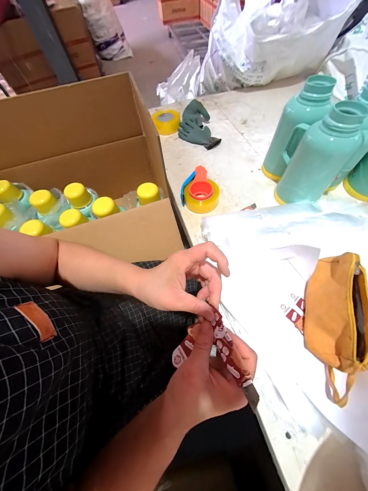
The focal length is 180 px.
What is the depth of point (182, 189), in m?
0.605
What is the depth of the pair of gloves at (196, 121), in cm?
81.3
